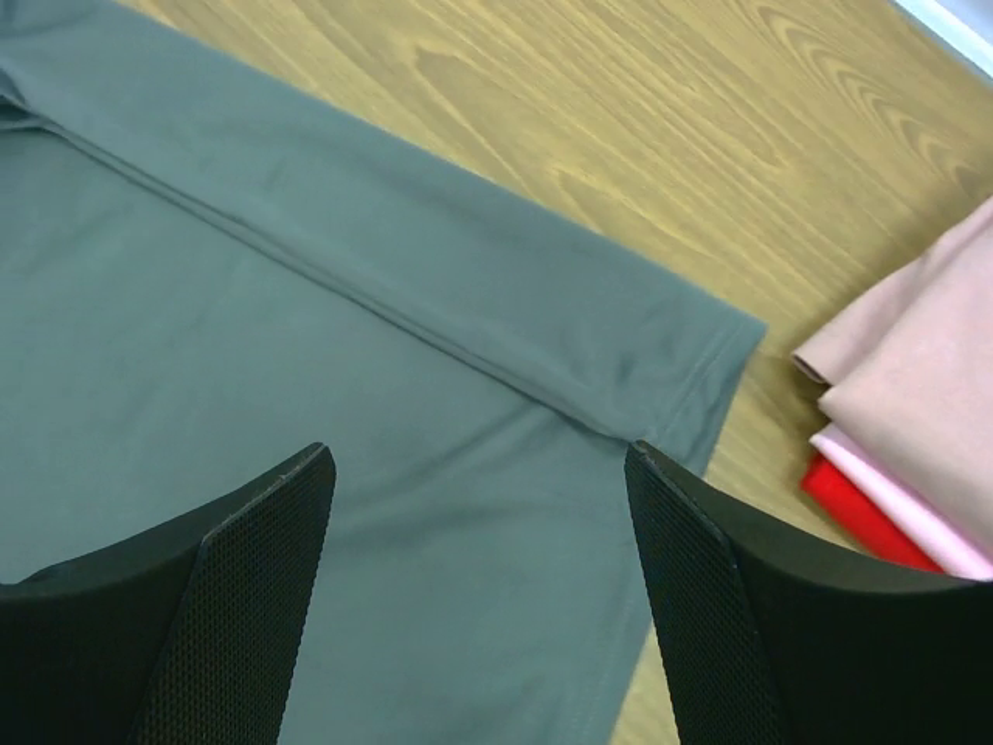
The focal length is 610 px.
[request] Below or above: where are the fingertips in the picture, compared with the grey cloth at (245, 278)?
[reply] below
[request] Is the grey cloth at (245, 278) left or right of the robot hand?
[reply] left
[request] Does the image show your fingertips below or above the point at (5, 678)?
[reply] above
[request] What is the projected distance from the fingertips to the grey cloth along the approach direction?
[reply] about 0.154 m
